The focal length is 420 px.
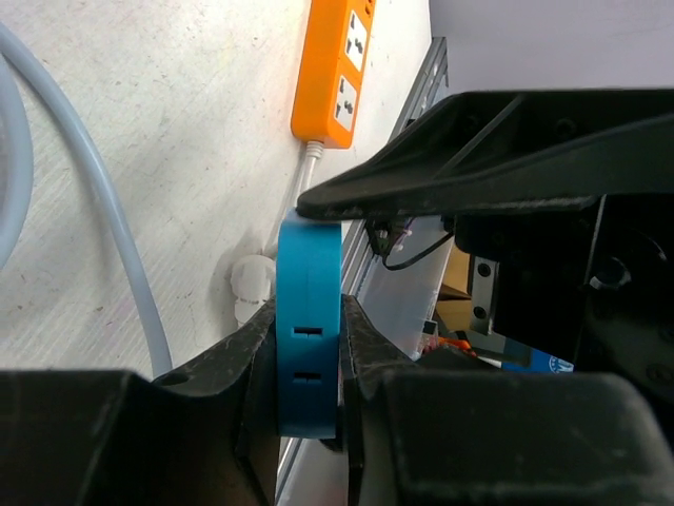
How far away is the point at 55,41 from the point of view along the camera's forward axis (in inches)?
6.13

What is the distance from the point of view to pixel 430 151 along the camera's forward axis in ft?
0.421

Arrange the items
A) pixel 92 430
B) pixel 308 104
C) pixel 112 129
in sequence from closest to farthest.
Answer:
pixel 92 430
pixel 112 129
pixel 308 104

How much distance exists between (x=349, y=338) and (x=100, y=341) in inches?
5.87

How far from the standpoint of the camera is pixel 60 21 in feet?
0.513

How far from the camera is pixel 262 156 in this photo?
0.287 meters

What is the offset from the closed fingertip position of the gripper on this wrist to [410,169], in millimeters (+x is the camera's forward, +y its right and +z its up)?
(-36, 28, 41)

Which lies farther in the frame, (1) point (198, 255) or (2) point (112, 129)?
(1) point (198, 255)

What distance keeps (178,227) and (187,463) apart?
0.202m

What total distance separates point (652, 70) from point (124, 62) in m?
0.720

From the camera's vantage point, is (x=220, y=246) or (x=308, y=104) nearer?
(x=220, y=246)

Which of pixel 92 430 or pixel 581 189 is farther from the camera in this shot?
pixel 581 189

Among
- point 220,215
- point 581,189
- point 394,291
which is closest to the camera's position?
point 581,189

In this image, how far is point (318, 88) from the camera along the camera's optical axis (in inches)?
11.95

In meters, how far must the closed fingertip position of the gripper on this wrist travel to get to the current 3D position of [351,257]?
0.318

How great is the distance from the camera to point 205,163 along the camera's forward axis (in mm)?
238

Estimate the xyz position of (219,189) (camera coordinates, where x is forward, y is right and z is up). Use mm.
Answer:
(252, -67, 41)

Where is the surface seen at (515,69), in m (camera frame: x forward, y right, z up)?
(0.666, 0.303, 0.305)

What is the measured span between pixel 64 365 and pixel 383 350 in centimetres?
15.9

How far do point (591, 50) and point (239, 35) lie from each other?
0.592 metres

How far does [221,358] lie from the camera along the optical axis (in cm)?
8.7

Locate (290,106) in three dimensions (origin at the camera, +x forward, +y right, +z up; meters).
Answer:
(0.307, -0.029, 0.111)

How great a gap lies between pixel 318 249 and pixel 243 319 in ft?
0.558

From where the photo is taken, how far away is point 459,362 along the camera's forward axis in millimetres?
166

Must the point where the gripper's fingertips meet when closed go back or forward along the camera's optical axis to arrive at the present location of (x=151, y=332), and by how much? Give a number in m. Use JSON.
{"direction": "forward", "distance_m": 0.057}

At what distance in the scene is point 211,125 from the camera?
0.237 metres

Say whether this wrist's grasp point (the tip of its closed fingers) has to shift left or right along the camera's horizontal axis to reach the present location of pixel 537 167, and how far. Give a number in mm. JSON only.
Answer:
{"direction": "right", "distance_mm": 54}
